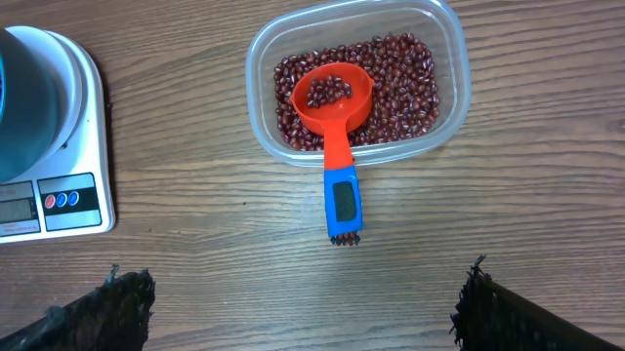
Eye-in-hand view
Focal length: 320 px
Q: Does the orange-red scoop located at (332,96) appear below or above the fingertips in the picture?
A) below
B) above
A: B)
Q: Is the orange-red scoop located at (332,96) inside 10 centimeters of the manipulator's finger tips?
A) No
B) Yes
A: A)
